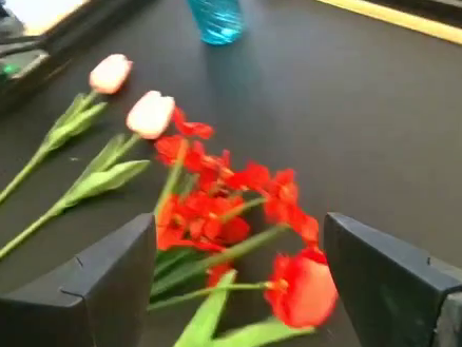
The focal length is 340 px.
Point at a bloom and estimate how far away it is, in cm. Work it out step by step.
Position in the image: (301, 294)
Endpoints: (288, 257), (311, 326)
Apparent size = sqrt((311 - 288)**2 + (326 - 257)**2) = 73 px
Physical size ~ 3.9 cm
Depth = focal length * physical size / apparent size = 340 * 3.9 / 73 = 18.2 cm
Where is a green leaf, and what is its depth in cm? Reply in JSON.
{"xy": [245, 339], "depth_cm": 20.5}
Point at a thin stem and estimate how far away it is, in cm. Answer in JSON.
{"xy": [43, 152], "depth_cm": 36.1}
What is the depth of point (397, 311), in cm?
7.1
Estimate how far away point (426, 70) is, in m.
0.28
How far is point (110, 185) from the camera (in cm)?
30.4
